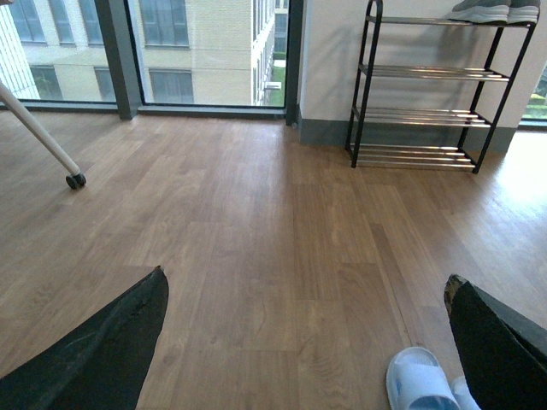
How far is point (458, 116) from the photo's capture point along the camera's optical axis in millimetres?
1400

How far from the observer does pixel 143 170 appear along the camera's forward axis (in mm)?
1328

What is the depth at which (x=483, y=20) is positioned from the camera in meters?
1.048

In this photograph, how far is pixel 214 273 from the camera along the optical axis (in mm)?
819

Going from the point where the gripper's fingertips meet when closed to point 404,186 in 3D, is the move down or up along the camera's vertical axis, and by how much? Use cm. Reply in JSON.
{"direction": "up", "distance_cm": 10.4}

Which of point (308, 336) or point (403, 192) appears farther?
point (403, 192)

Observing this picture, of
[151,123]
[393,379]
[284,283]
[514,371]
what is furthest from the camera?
[151,123]

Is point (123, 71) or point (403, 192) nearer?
point (403, 192)

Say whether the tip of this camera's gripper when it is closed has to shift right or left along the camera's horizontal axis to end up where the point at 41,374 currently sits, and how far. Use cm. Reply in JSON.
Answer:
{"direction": "left", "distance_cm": 5.1}

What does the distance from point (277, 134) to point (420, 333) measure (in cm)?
122.9

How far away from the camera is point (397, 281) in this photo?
0.803m

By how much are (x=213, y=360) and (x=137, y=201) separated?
0.665m

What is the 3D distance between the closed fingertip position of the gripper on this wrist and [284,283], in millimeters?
709

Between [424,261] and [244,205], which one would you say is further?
[244,205]

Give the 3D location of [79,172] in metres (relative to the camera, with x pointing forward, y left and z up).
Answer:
(1.181, 0.677, 0.132)

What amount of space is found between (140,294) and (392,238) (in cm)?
93.2

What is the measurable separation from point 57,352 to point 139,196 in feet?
3.799

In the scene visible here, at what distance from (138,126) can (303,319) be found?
4.926ft

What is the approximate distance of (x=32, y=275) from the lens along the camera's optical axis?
80.3 cm

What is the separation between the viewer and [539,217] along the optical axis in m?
1.034

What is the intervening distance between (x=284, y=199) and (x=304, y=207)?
82mm

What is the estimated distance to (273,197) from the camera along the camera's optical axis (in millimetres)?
1140

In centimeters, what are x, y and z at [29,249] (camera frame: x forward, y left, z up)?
(88.6, 63.9, -10.5)

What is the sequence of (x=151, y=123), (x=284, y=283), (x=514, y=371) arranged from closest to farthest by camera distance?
(x=514, y=371) → (x=284, y=283) → (x=151, y=123)

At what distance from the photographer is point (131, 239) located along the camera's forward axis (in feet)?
3.044

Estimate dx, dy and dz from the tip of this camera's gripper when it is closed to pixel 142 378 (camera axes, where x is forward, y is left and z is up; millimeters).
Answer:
(-15, 42, -22)

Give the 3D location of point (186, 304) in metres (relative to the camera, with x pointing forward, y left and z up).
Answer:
(0.736, 0.187, -0.205)
